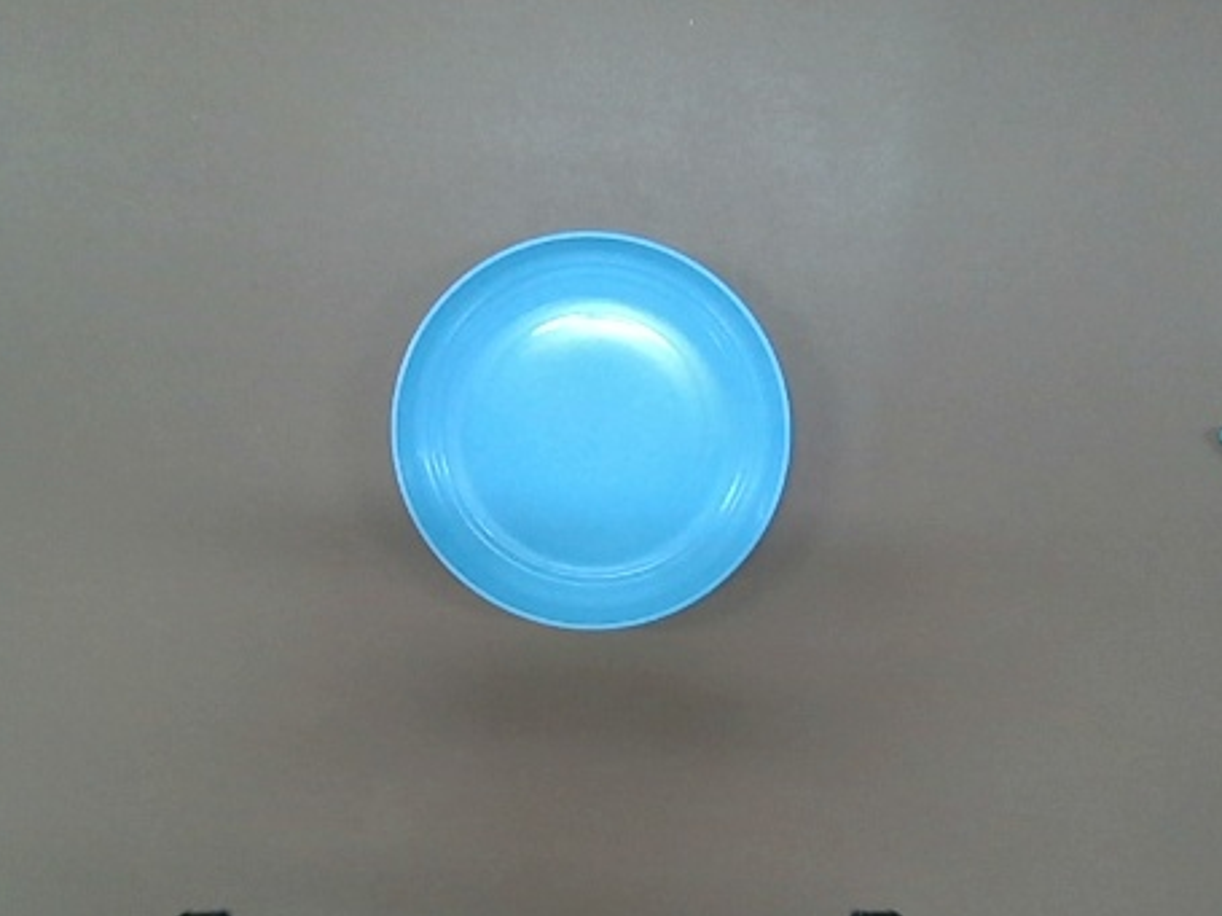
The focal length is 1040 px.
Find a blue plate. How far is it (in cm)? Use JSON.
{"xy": [592, 420], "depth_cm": 53.1}
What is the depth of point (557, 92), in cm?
50.5
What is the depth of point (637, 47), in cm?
50.0
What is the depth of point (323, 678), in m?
0.572
